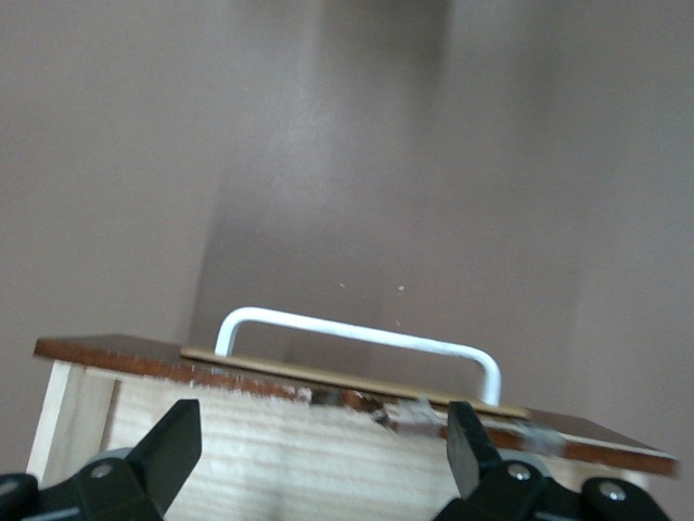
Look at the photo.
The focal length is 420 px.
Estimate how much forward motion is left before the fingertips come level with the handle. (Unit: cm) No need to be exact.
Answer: 9
